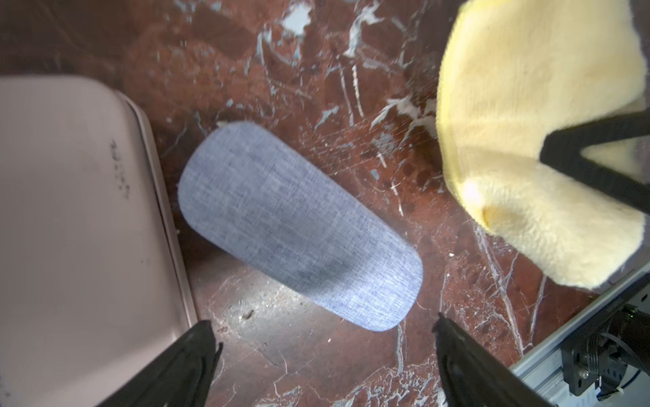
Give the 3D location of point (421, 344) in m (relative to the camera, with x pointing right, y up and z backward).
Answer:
(0.086, -0.117, -0.201)

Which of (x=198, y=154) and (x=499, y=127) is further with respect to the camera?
(x=499, y=127)

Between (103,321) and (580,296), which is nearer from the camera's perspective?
(103,321)

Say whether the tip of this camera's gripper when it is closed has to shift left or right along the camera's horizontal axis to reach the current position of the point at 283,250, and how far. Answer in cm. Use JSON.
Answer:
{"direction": "left", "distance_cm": 2.1}

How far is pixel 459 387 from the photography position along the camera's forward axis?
0.266 feet

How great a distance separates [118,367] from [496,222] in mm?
206

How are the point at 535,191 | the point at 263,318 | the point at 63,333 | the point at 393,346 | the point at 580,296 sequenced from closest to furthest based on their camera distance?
the point at 63,333 → the point at 535,191 → the point at 263,318 → the point at 393,346 → the point at 580,296

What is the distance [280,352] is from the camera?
16.0 cm

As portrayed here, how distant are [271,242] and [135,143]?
0.076 m

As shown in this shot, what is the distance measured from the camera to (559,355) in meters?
0.270

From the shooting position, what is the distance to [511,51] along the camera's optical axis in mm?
119

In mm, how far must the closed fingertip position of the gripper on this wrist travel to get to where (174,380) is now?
53

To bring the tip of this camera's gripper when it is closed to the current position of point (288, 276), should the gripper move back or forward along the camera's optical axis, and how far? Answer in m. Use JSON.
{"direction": "forward", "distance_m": 0.027}

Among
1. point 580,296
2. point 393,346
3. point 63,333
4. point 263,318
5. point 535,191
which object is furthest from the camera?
point 580,296

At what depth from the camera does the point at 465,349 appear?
75 millimetres

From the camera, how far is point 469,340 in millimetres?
79

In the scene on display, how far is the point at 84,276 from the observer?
0.098 metres

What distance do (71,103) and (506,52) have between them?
0.667 ft

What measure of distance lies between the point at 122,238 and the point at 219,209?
42 mm

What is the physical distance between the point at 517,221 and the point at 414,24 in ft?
0.482

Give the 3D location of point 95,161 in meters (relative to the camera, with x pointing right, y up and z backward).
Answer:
(-0.096, 0.016, -0.095)

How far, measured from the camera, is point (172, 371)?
7.2cm

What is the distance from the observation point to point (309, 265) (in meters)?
0.123

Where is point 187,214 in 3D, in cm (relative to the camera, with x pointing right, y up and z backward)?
(-6.6, -0.6, -11.0)

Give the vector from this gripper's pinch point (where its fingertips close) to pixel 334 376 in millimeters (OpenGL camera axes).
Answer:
(8, -75, -81)

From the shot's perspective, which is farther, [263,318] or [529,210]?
[263,318]

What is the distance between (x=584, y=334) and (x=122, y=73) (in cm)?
49.2
